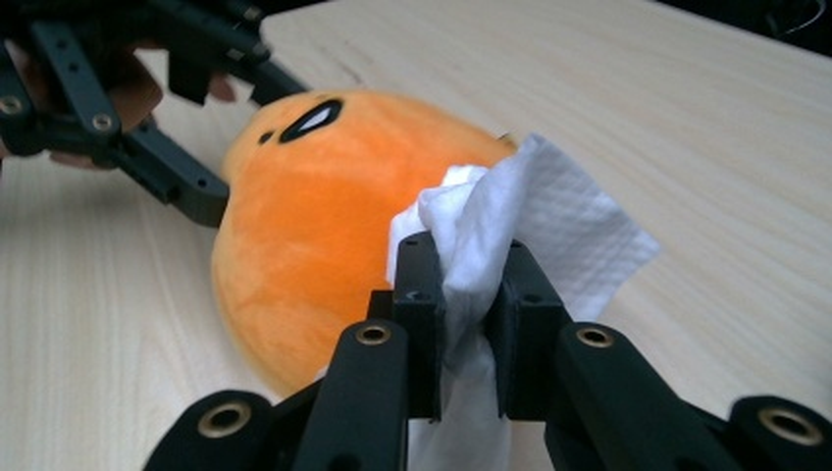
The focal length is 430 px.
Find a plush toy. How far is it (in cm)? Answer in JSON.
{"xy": [336, 157], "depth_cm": 13.4}
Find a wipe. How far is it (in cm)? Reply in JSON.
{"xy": [501, 199], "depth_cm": 8.8}
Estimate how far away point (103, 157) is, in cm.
14.4
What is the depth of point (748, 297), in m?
0.200
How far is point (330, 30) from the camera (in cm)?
43.8
